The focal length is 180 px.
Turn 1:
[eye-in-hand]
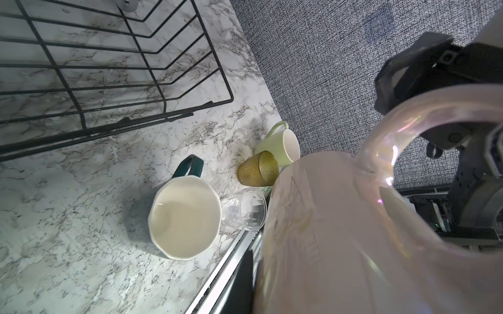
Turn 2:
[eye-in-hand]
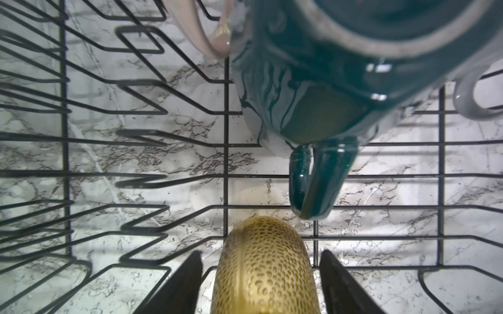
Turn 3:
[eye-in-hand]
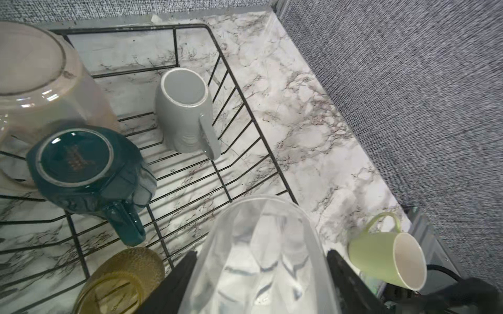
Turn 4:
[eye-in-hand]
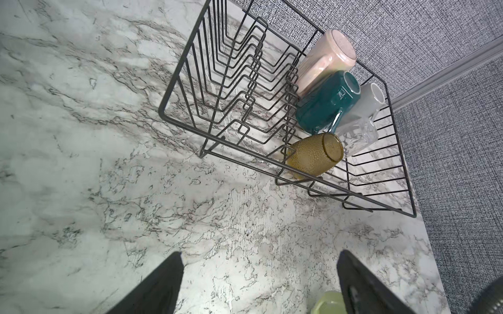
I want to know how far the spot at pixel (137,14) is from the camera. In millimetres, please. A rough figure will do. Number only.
306

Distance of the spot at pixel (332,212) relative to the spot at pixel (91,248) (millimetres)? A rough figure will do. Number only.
401

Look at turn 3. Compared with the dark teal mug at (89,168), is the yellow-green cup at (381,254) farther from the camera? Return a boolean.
true

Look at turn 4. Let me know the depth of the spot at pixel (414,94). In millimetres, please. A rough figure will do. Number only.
736

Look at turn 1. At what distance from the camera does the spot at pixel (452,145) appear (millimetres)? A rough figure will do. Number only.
145

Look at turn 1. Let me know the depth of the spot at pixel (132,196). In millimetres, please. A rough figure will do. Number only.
248

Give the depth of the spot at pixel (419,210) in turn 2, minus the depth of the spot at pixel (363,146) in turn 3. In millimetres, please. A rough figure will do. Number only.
-396

